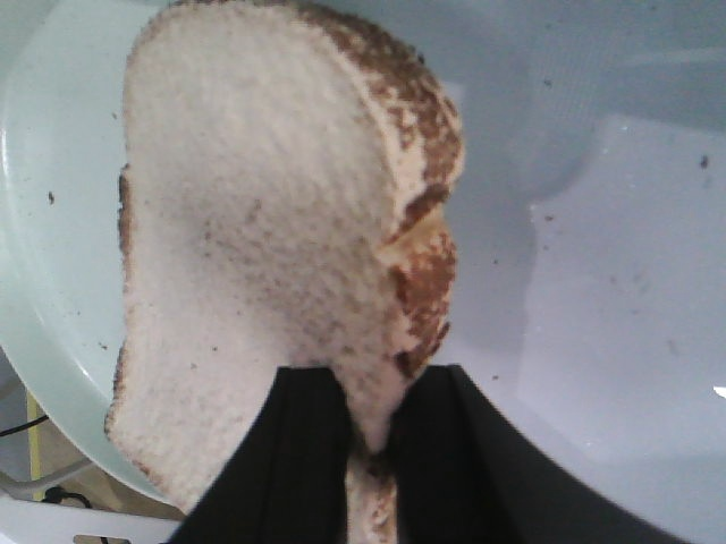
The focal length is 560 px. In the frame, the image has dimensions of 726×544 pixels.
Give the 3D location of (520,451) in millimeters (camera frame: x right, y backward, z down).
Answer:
(24, -85, 29)

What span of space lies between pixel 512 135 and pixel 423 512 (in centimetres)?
8.4

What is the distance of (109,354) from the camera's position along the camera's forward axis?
0.720ft

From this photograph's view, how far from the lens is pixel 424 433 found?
0.312ft

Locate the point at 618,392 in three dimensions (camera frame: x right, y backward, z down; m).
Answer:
(0.060, -0.130, 0.031)

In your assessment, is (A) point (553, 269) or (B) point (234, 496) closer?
(B) point (234, 496)

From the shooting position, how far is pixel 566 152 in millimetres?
123

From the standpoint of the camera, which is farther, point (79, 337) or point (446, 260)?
point (79, 337)

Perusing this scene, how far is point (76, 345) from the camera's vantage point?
22.9 centimetres

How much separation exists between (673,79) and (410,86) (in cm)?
5.5

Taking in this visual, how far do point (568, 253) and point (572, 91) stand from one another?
0.117 feet

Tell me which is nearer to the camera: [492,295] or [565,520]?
[565,520]

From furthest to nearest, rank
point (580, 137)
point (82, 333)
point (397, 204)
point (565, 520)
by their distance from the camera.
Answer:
point (82, 333) → point (580, 137) → point (397, 204) → point (565, 520)

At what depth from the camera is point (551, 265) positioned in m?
0.131

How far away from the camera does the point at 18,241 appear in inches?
9.02

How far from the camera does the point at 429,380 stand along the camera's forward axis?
0.108 metres

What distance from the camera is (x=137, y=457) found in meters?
0.171

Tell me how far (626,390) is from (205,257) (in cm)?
10.2

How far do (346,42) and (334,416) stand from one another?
0.065 m

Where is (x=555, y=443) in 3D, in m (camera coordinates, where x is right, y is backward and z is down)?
(0.049, -0.140, 0.046)

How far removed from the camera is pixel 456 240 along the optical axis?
0.461 feet

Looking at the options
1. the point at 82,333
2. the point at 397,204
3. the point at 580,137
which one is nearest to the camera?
the point at 397,204

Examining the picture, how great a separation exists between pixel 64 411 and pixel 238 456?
16.1cm
